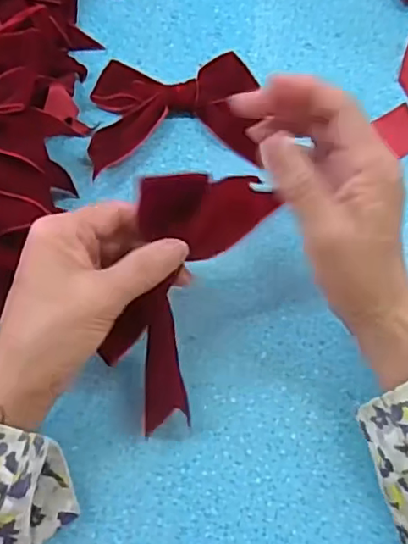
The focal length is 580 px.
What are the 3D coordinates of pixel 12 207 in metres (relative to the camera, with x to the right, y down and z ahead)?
(-0.122, -0.041, 0.364)

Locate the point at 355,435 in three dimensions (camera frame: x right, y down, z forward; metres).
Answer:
(0.088, 0.096, 0.349)

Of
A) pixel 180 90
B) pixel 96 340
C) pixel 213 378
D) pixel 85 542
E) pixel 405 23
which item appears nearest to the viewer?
pixel 96 340

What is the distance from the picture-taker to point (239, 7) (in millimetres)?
467

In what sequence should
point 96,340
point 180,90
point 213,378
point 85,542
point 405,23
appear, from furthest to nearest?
point 405,23
point 180,90
point 213,378
point 85,542
point 96,340

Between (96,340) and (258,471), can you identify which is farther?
(258,471)

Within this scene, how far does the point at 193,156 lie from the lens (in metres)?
0.414

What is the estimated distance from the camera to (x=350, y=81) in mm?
441

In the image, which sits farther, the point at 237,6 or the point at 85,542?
the point at 237,6

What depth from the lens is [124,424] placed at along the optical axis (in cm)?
34.6

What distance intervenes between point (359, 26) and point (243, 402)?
1.007 ft

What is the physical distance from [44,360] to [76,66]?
252 mm

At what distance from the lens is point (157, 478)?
33.7 centimetres

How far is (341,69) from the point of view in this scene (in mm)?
444

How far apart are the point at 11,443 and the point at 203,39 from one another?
33.0 centimetres

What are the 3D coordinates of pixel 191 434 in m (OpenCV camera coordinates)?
(-0.008, 0.096, 0.347)

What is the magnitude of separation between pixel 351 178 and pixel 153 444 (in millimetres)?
187

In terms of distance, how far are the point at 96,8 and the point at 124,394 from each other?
30.5 centimetres

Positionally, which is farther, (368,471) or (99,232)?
(368,471)

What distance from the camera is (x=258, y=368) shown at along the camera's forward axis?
361mm

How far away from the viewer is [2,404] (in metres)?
0.269

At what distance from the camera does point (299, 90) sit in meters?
0.297

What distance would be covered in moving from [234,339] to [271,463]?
76 mm
